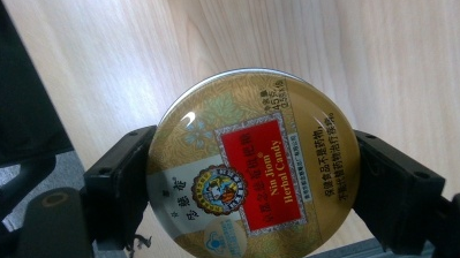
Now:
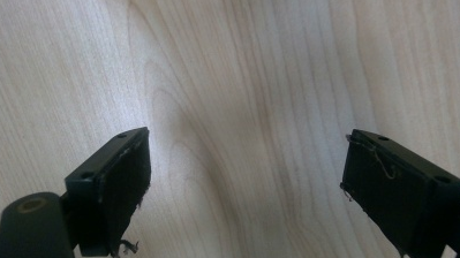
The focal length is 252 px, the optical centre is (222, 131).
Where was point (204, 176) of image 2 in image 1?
hidden
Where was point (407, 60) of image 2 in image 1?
[374, 57]
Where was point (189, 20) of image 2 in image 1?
[228, 30]
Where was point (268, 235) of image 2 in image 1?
hidden
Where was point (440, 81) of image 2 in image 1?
[396, 72]
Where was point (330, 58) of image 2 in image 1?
[321, 56]
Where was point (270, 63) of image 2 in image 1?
[280, 60]
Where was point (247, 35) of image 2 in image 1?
[266, 40]
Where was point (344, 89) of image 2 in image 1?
[329, 77]
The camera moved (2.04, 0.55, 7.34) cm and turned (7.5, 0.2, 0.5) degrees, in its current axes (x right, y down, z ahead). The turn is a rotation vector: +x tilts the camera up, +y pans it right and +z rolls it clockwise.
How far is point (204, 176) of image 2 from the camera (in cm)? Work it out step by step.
In image 1: hidden, so can't triangulate
Depth ≈ 14.3 cm
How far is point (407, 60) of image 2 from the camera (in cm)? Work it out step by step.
In image 1: (374, 57)
Lens distortion: small
Without the rotation = (374, 57) rotated by (-7.5, -0.2, -0.5) degrees = (368, 91)
Shift in x = 368 - 407 = -39 px
Pixels from centre = 368 - 222 = 146 px
Depth = (focal length × move right - pixels from centre × move ahead) / shift = (252 × 2.04 - 146 × 7.34) / (-39) = (514.08 - 1071.64) / (-39) = -557.56 / (-39) = 14.3 cm
